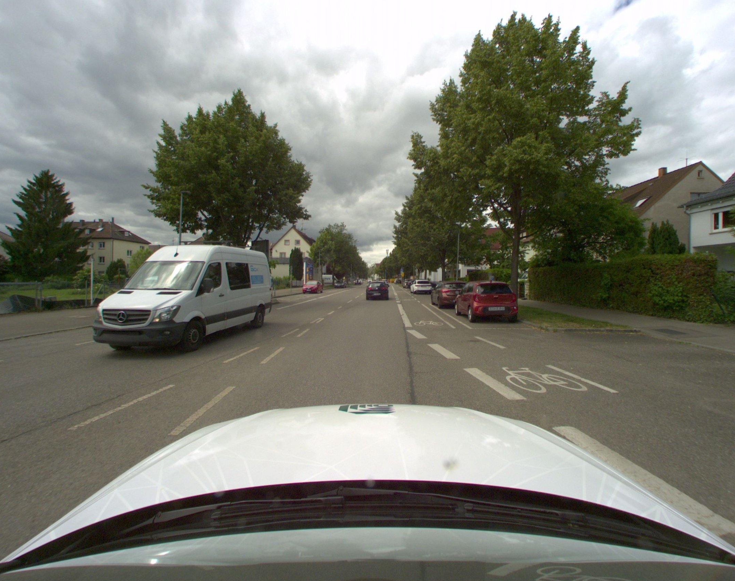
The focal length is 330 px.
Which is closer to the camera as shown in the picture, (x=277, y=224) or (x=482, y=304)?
(x=482, y=304)

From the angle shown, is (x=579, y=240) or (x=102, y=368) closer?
(x=102, y=368)

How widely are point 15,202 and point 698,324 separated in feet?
265

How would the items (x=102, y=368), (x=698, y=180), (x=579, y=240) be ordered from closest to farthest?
1. (x=102, y=368)
2. (x=579, y=240)
3. (x=698, y=180)

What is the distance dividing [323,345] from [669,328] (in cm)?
954

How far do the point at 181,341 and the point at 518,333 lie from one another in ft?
28.3

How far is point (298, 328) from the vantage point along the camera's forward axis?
1113 cm

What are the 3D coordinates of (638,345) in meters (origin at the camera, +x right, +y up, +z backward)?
(6.17, -1.22, -7.78)

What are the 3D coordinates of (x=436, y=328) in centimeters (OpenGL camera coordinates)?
(217, -117, -1071)

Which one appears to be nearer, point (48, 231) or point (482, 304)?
point (482, 304)

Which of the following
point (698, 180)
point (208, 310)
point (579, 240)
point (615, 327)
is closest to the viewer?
point (208, 310)

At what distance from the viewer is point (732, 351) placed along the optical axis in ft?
23.2

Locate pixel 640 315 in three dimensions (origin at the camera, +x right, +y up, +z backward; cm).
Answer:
(973, -86, -1213)

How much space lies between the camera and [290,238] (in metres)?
63.2

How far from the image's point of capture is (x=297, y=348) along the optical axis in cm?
764

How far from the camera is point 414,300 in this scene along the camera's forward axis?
2486 cm

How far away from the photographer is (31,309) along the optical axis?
13682 millimetres

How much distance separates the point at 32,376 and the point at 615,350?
36.3ft

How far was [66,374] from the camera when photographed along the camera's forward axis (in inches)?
223

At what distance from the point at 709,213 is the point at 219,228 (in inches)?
1205

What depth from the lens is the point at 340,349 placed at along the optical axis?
7518mm

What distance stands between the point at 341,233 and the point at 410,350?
59730 millimetres

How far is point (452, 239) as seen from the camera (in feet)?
114
